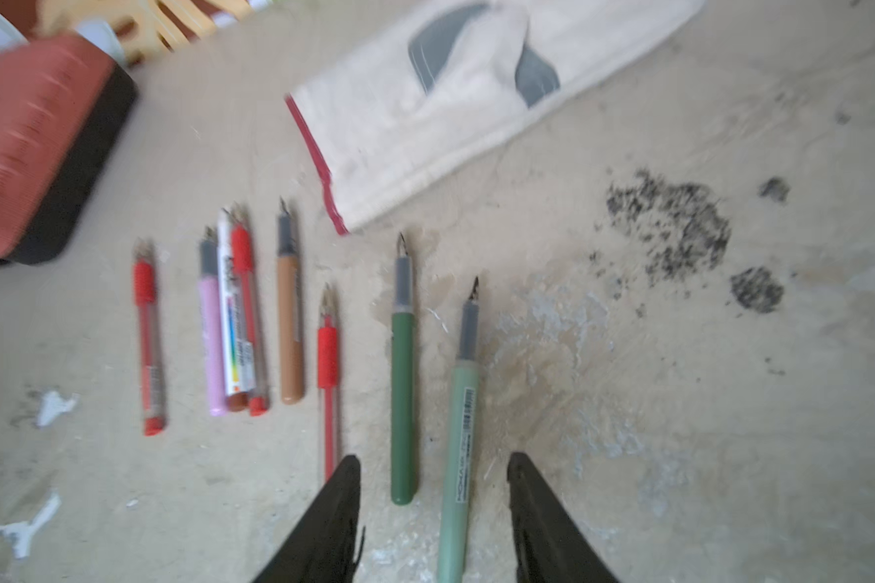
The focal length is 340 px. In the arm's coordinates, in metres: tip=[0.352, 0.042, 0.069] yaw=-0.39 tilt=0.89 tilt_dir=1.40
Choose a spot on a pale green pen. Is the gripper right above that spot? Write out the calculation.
Pale green pen: pixel (452, 540)
Going straight down, the gripper lands at: (462, 459)
Error right in the image ≈ -0.006 m
Error up in the image ≈ -0.028 m
Image right, in the arm's axes = (cos(yaw), sin(yaw)) = (cos(-0.39), sin(-0.39)) = (0.925, -0.380)
Image up, in the arm's axes = (-sin(yaw), cos(yaw)) = (0.380, 0.925)
Move = error right · image right + error up · image up = -0.006 · (0.925, -0.380) + (-0.028) · (0.380, 0.925) = (-0.016, -0.024) m
Target = tip + move = (0.352, 0.042) + (-0.016, -0.024) = (0.336, 0.018) m
Distance to move = √((-0.016)² + (-0.024)²) = 0.029 m
Lined up (within 0.02 m)? 0.029 ≥ 0.02, so no
